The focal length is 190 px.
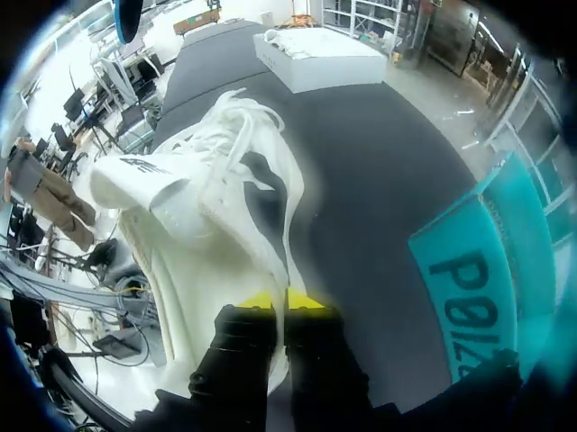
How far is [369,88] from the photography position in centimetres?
39.3

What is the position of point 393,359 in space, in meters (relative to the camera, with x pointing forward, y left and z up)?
(0.181, -0.160, -0.203)

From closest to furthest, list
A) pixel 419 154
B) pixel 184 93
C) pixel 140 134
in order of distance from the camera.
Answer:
pixel 419 154, pixel 184 93, pixel 140 134

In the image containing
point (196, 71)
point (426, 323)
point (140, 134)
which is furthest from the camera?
point (140, 134)

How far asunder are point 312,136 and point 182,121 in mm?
348

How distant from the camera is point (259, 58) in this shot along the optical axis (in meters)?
0.52

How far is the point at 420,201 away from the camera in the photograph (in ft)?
0.87

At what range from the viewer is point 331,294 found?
0.762 feet

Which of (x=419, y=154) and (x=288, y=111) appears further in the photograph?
(x=288, y=111)

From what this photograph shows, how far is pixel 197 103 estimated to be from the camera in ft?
1.43

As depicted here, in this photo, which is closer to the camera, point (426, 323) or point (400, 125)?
point (426, 323)

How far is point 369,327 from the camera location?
0.21m

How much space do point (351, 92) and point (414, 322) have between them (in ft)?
1.69

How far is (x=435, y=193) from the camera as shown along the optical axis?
267 millimetres

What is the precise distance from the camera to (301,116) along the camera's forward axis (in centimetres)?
35.9

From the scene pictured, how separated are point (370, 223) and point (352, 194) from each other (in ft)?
0.18

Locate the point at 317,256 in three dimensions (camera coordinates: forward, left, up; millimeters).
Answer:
(254, -48, -51)

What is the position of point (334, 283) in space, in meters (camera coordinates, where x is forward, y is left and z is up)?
(0.238, -0.069, -0.086)

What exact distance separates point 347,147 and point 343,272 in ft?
0.72

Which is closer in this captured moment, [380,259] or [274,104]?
[380,259]

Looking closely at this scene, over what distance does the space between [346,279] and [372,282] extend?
0.04 metres

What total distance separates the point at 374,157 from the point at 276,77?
37.5 centimetres

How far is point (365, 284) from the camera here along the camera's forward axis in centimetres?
23.1
